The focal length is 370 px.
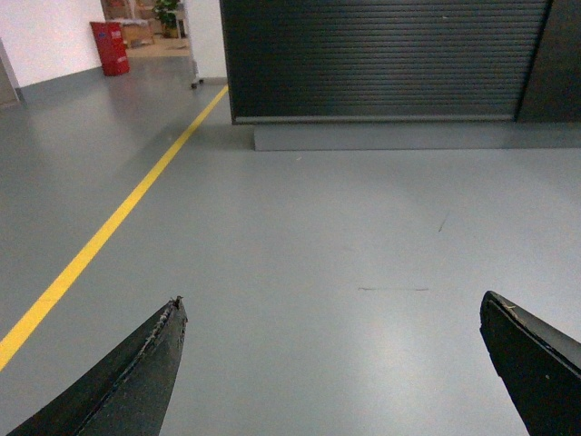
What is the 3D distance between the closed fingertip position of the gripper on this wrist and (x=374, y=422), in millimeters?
661

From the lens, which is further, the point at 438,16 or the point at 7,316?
the point at 438,16

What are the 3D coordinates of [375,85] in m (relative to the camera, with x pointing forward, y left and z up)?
(1.614, -0.338, 0.619)

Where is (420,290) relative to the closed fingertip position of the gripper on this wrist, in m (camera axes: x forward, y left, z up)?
(0.839, -0.305, -0.145)

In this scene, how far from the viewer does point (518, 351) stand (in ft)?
0.275

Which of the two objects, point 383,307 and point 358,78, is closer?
point 383,307

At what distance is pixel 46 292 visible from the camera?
94.5 centimetres

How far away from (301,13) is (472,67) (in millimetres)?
770

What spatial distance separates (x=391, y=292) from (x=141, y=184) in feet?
3.645

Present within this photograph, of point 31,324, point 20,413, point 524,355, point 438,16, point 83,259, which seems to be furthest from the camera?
point 438,16

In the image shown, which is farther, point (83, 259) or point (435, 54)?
point (435, 54)

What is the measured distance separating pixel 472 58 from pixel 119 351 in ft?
6.022

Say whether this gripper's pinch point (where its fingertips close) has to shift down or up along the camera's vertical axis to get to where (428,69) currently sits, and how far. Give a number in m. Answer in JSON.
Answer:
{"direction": "up", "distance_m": 0.701}

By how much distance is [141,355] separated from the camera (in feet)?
0.253

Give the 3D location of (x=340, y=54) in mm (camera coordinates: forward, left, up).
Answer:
(1551, -179, 727)

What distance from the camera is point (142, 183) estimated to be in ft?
4.968

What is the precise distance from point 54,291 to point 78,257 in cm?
14.4

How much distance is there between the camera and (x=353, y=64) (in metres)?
1.570

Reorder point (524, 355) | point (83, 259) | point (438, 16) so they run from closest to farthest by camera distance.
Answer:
1. point (524, 355)
2. point (83, 259)
3. point (438, 16)

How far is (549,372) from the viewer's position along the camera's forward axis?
0.248ft

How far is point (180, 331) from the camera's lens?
0.326ft

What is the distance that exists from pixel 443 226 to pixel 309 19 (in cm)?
99.2

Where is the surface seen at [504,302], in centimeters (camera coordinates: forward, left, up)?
(9.1, -5.2, -2.0)

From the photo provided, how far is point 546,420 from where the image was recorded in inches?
3.04

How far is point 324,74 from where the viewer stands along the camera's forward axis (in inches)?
62.57

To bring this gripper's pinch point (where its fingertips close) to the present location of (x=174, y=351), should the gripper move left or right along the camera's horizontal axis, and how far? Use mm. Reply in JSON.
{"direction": "left", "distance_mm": 41}

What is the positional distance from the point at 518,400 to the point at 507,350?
0.011 metres
